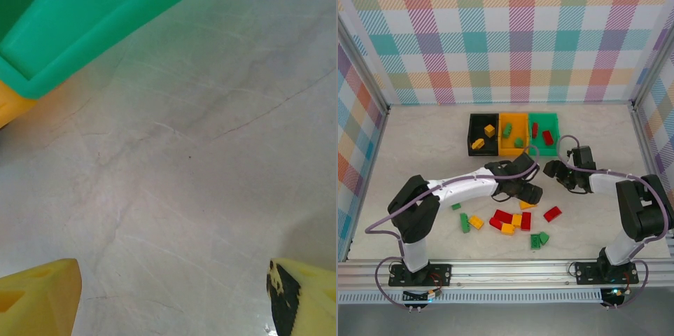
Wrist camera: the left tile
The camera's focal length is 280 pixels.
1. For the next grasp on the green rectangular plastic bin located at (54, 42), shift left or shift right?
Left
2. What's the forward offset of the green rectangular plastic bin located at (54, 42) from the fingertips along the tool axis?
5.6 cm
